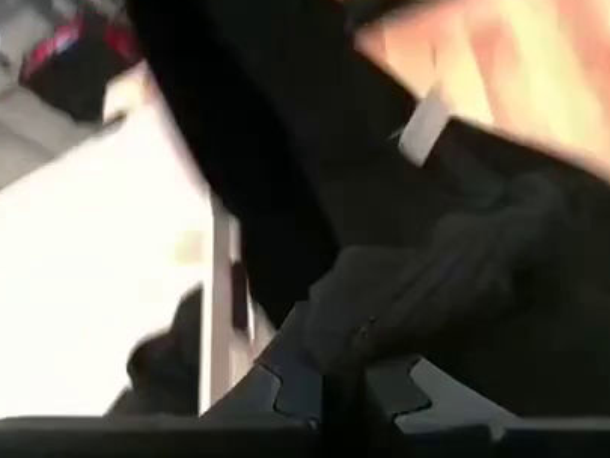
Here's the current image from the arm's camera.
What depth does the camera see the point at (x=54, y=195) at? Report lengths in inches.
17.7 in
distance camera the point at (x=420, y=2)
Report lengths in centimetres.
60.2 cm
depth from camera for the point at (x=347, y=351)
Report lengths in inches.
3.1 in
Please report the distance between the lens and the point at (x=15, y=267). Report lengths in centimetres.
49.9 cm
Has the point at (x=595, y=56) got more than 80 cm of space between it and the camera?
no
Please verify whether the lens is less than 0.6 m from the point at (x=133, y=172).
yes
